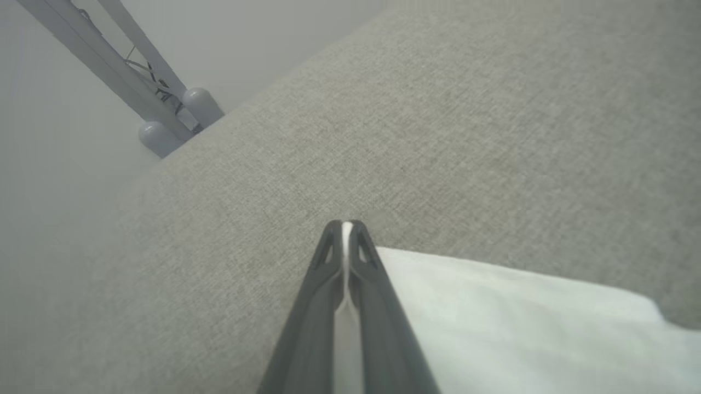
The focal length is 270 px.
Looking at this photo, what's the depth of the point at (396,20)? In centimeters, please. 17.9 centimeters
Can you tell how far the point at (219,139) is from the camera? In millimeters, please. 146 millimeters
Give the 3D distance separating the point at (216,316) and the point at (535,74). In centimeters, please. 17.9 centimeters
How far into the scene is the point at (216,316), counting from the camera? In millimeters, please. 92 millimeters
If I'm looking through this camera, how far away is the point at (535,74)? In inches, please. 5.2 inches
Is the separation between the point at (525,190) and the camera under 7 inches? yes
